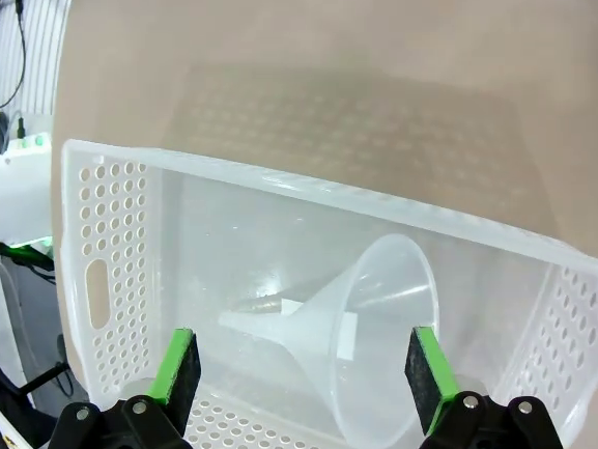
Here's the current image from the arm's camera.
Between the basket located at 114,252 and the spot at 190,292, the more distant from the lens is the spot at 190,292.
